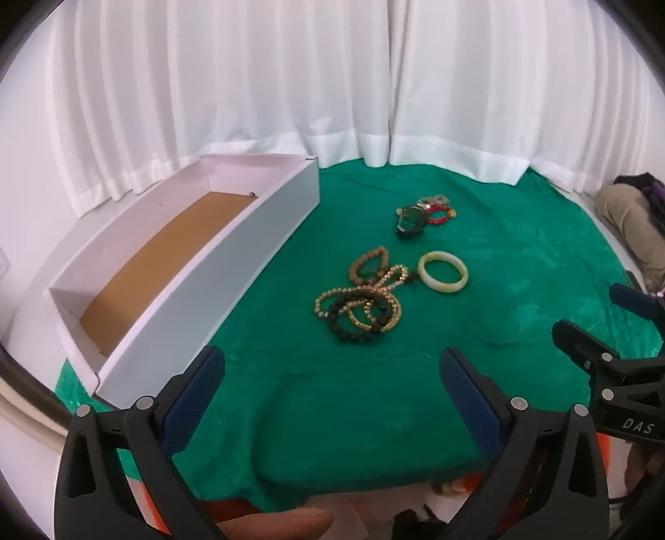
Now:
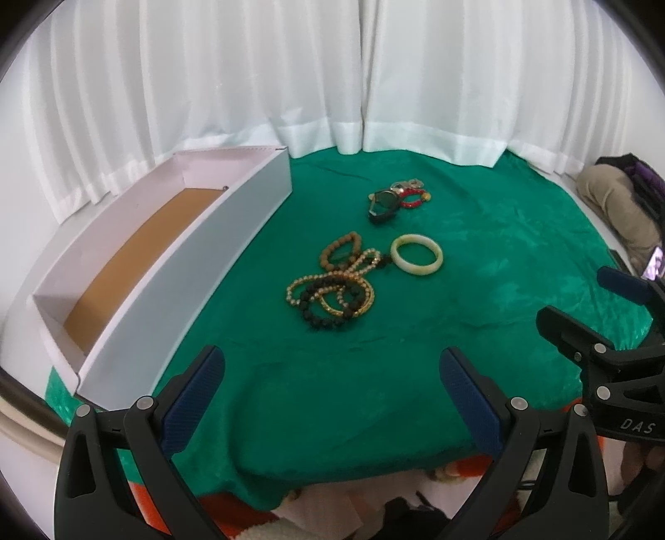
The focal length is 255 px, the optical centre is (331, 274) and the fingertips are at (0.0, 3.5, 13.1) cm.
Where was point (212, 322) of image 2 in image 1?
[238, 330]
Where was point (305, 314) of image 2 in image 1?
[333, 327]
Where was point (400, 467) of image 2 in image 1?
[420, 478]
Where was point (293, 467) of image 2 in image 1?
[314, 475]
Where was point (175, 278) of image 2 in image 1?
[203, 284]
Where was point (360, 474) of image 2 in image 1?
[381, 484]
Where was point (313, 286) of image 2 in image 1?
[342, 299]
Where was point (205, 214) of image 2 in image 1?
[236, 221]
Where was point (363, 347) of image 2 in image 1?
[390, 362]
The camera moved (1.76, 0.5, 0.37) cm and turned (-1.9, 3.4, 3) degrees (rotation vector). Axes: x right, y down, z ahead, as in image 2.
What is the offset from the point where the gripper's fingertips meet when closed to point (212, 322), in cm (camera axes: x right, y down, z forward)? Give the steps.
Match in image 1: (238, 330)
Lens distortion: too large to triangulate
Depth ~ 28.1 cm
Right of the camera ~ -14.5 cm
Down from the camera ~ 5.8 cm
From the fingertips = (right, down, depth) - fingertips = (-14.5, 5.8, 28.1) - (0.0, 3.5, 13.1) = (-14.5, 2.3, 15.0) cm
Between the fingers? no
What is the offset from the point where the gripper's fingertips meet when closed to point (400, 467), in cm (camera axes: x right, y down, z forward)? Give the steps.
Match in image 1: (420, 478)
Lens distortion: too large to triangulate
Depth ~ 17.3 cm
Right of the camera ~ 6.1 cm
Down from the camera ~ 17.1 cm
From the fingertips = (right, down, depth) - fingertips = (6.1, 17.1, 17.3) - (0.0, 3.5, 13.1) = (6.1, 13.6, 4.2) cm
Between the fingers? no
